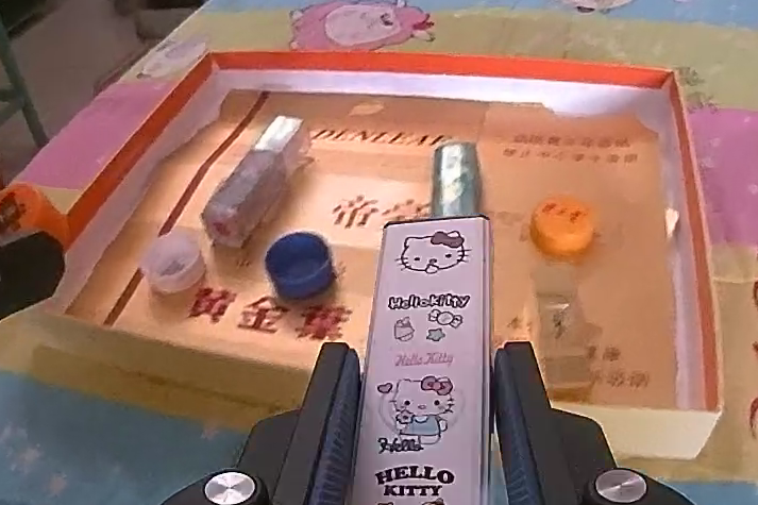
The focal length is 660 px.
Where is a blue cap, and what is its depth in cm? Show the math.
Location: (298, 263)
Endpoints: (268, 275), (330, 255)
Span in pixels = sqrt((330 - 268)**2 + (275 - 255)**2) = 65 px
Physical span ~ 2.9 cm
Depth = focal length * physical span / span in pixels = 660 * 2.9 / 65 = 29.4 cm
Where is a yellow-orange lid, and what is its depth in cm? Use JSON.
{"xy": [563, 224], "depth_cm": 29.2}
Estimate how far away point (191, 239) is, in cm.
30.1
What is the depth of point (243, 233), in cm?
30.9
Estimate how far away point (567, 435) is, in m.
0.09
